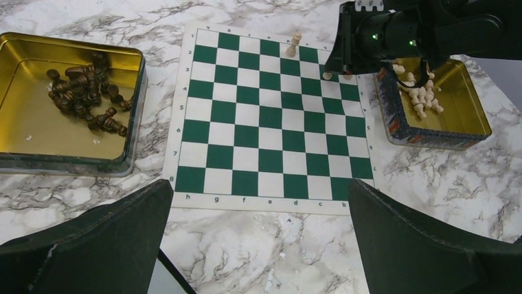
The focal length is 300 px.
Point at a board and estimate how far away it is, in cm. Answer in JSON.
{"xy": [269, 149], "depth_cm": 45.0}
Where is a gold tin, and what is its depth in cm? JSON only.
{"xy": [36, 140], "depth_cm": 37.3}
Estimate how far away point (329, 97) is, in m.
0.52
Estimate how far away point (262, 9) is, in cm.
58.1
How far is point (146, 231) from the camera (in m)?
0.12
